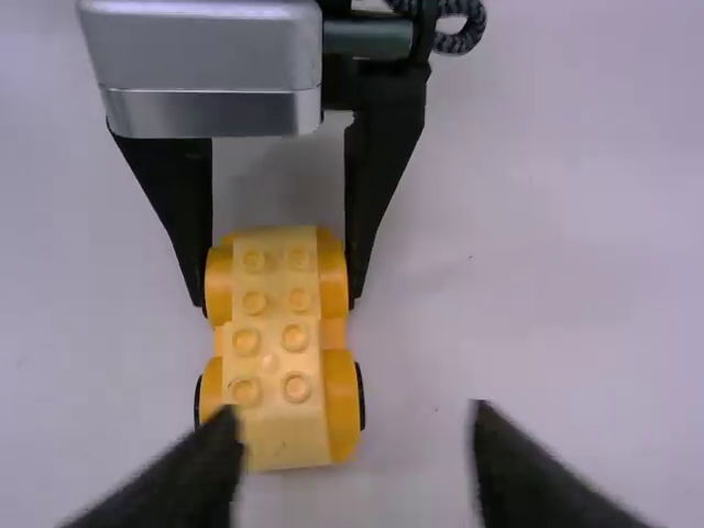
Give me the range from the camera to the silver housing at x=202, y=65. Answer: Roughly 8.7cm.
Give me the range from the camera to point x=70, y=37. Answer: Roughly 24.3cm.
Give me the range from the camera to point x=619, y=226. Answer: Roughly 22.5cm.
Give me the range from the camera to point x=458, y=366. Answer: Roughly 18.9cm.
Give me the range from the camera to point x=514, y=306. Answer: Roughly 20.2cm.
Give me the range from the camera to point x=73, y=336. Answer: Roughly 18.0cm.
